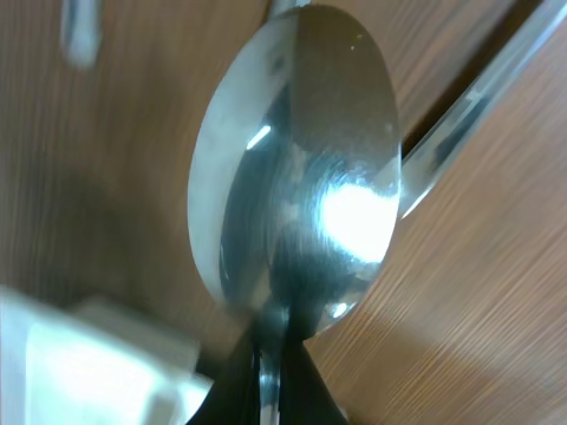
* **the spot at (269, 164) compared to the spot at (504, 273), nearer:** The spot at (269, 164).
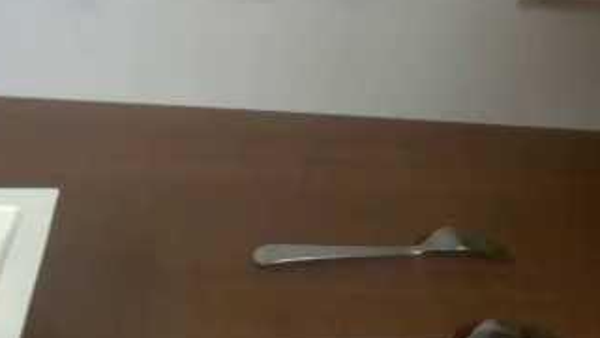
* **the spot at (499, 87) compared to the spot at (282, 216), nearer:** The spot at (282, 216).
